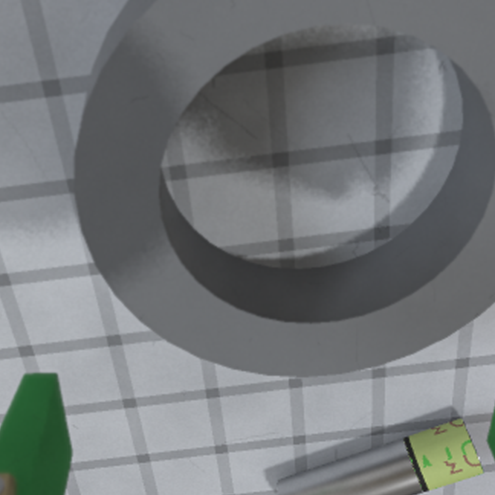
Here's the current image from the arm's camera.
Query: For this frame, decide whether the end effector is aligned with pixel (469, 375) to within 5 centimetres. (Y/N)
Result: N
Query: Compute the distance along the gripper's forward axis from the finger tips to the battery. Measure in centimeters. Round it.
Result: 6
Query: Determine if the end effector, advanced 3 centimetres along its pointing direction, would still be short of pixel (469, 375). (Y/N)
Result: Y
